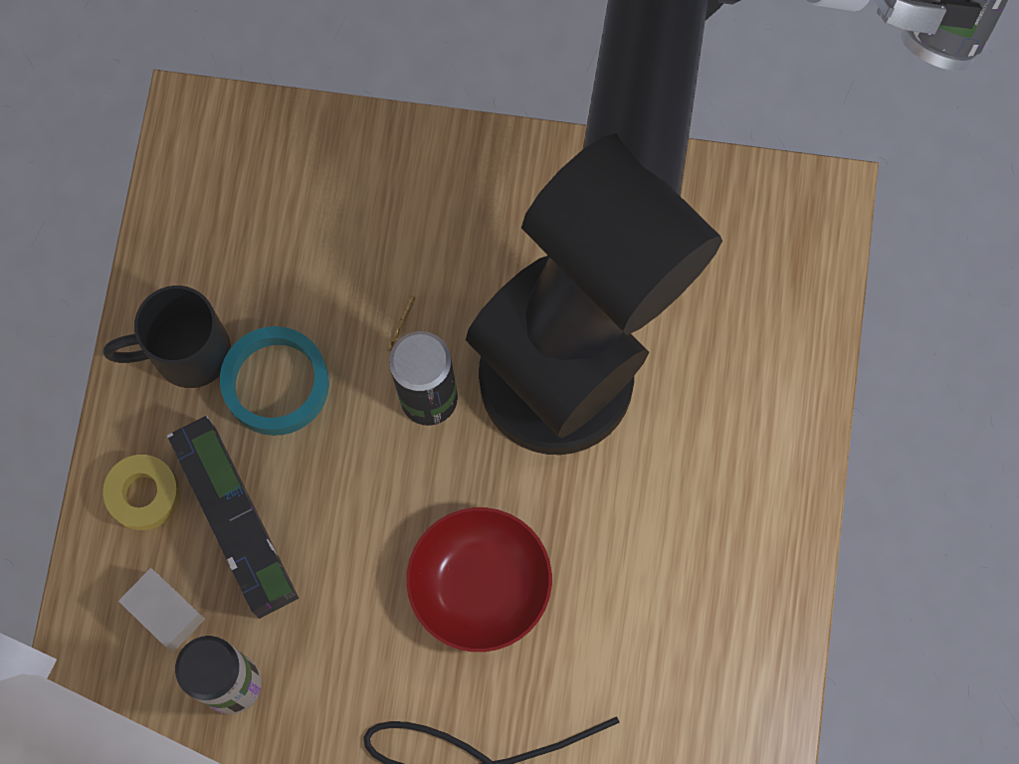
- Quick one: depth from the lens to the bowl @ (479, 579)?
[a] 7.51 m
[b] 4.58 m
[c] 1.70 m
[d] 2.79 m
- [c]
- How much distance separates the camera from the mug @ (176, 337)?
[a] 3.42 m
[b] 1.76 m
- [b]
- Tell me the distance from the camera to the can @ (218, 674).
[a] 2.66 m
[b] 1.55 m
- [b]
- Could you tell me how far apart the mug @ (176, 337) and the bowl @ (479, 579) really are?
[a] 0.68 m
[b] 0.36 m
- [b]
